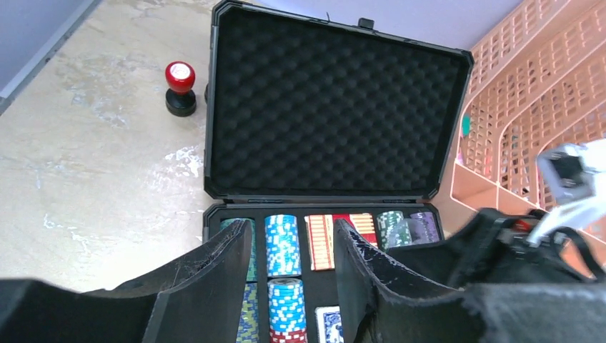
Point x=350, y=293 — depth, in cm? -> About 9.3 cm.
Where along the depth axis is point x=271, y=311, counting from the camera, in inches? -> About 12.8 in.
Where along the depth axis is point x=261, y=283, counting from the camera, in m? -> About 0.337 m.
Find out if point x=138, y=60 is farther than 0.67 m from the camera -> No.
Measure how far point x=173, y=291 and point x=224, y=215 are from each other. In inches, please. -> About 11.7 in.
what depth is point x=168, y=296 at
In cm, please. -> About 6.0 cm.
